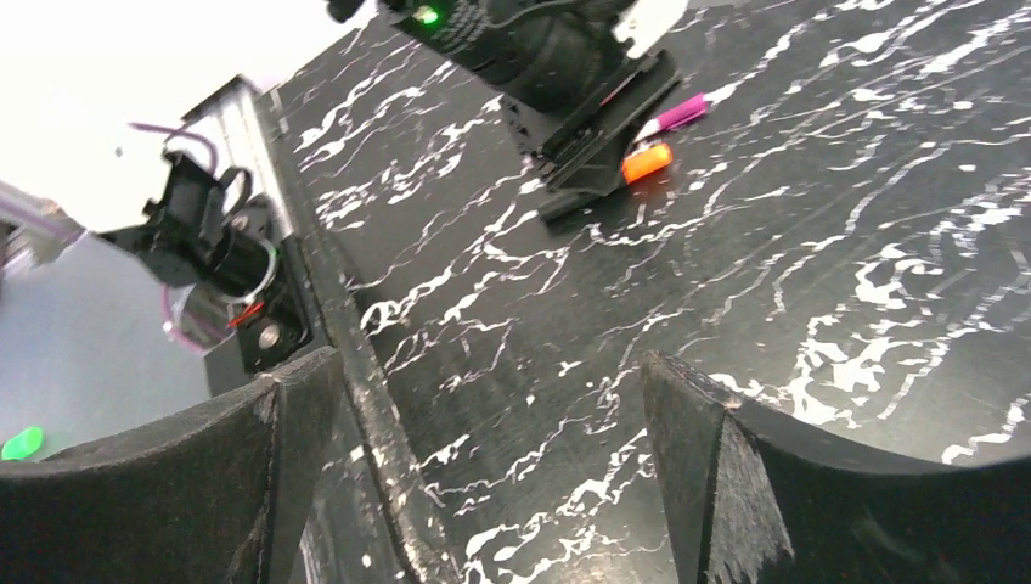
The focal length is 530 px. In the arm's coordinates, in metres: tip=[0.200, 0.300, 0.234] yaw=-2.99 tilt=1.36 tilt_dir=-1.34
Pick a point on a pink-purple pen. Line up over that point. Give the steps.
Pink-purple pen: at (692, 108)
Spot straight below the gripper: (621, 471)
Error right in the image ≈ 0.084 m
Error up in the image ≈ 0.260 m
Image right, in the arm's axes = (cos(yaw), sin(yaw)) = (cos(-2.99), sin(-2.99)) = (-0.989, -0.151)
Image up, in the arm's axes = (-sin(yaw), cos(yaw)) = (0.151, -0.989)
Move = error right * image right + error up * image up = 0.084 * (-0.989, -0.151) + 0.260 * (0.151, -0.989) = (-0.044, -0.270) m
Goal = tip + move = (0.200, 0.300) + (-0.044, -0.270) = (0.156, 0.030) m
Length of the move = sqrt((-0.044)^2 + (-0.270)^2) = 0.274 m
Lined up before moving (within 0.02 m)? 0.274 >= 0.02, so no
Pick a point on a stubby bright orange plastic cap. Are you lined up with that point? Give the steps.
Stubby bright orange plastic cap: at (646, 163)
Spot straight below the gripper: (621, 471)
Error right in the image ≈ 0.044 m
Error up in the image ≈ 0.215 m
Image right, in the arm's axes = (cos(yaw), sin(yaw)) = (cos(-2.99), sin(-2.99)) = (-0.989, -0.151)
Image up, in the arm's axes = (-sin(yaw), cos(yaw)) = (0.151, -0.989)
Move = error right * image right + error up * image up = 0.044 * (-0.989, -0.151) + 0.215 * (0.151, -0.989) = (-0.011, -0.219) m
Goal = tip + move = (0.200, 0.300) + (-0.011, -0.219) = (0.189, 0.081) m
Length of the move = sqrt((-0.011)^2 + (-0.219)^2) = 0.219 m
Lined up (within 0.02 m)? 0.219 >= 0.02, so no
